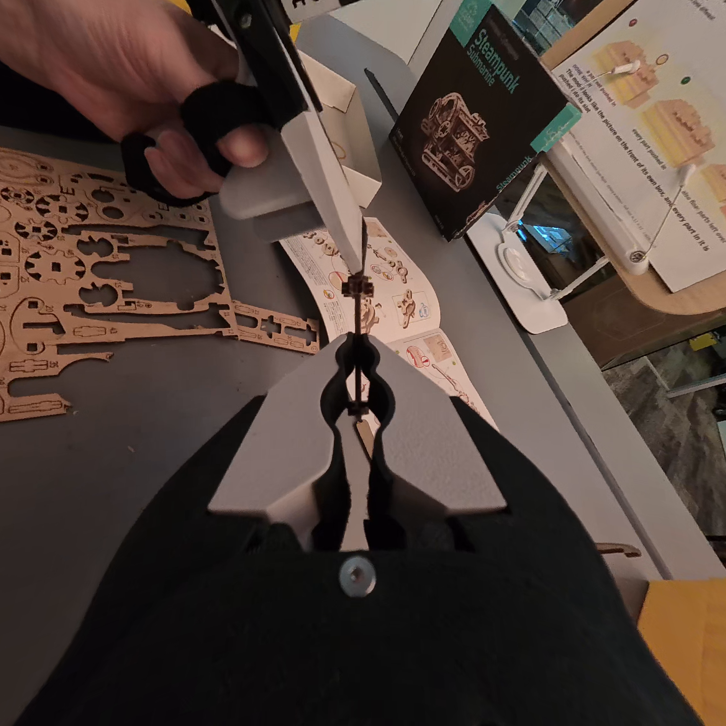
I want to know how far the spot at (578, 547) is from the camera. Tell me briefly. The distance between the lens and the spot at (578, 547) is 5.8 cm.
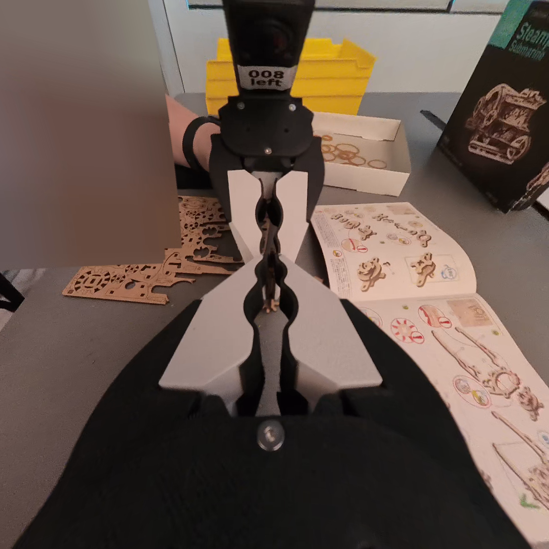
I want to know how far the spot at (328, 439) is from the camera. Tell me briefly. The distance between the lens and the spot at (328, 439) is 4.9 cm.
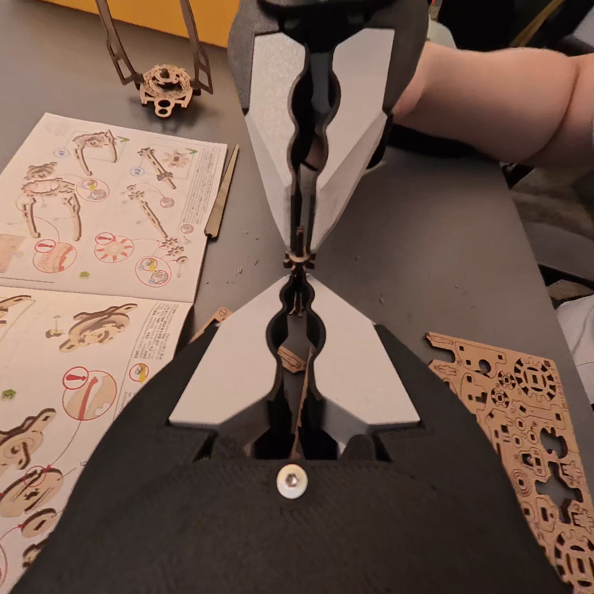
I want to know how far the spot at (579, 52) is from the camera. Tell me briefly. The distance between the lens and the spot at (579, 52) is 44.4 cm.
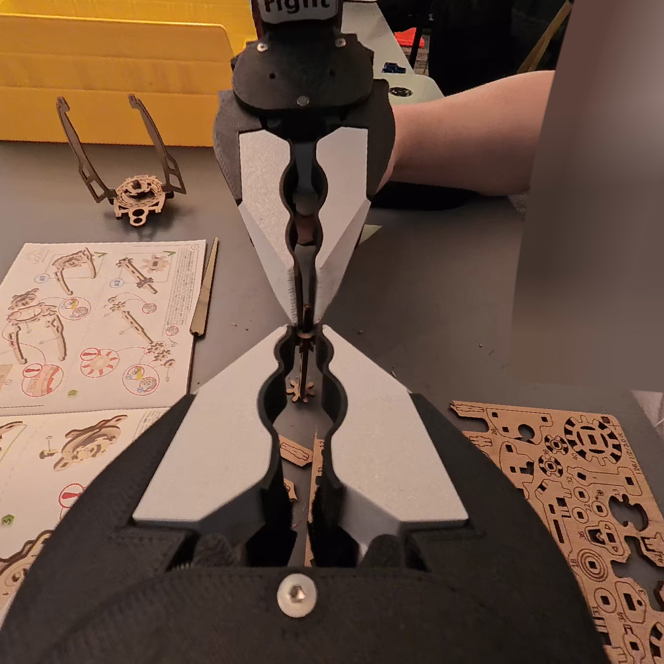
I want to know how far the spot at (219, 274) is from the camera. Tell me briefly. The distance between the lens and the spot at (219, 274) is 26.2 cm.
